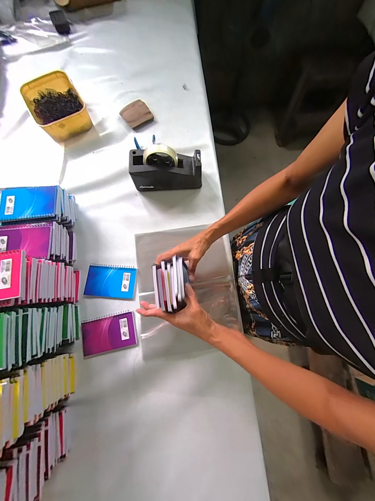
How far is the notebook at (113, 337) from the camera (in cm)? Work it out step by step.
Opposite edges: (82, 340), (136, 328)
Real size ≈ 14.1 cm
Size in the image = √((136 − 82)² + (340 − 328)²) = 55 px
Focal length ≈ 180 px
Depth = focal length × real size / size in the image = 180 × 14.1 / 55 = 46.1 cm
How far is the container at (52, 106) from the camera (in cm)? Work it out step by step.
Opposite edges: (41, 75), (71, 138)
Real size ≈ 22.8 cm
Size in the image = √((71 − 41)² + (138 − 75)²) = 70 px
Depth = focal length × real size / size in the image = 180 × 22.8 / 70 = 58.6 cm
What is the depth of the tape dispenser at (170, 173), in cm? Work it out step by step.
Opposite edges: (128, 171), (201, 167)
Real size ≈ 20.8 cm
Size in the image = √((201 − 128)² + (171 − 167)²) = 73 px
Depth = focal length × real size / size in the image = 180 × 20.8 / 73 = 51.3 cm
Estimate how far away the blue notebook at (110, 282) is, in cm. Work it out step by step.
Opposite edges: (86, 280), (135, 283)
Real size ≈ 13.6 cm
Size in the image = √((135 − 86)² + (283 − 280)²) = 49 px
Depth = focal length × real size / size in the image = 180 × 13.6 / 49 = 50.0 cm
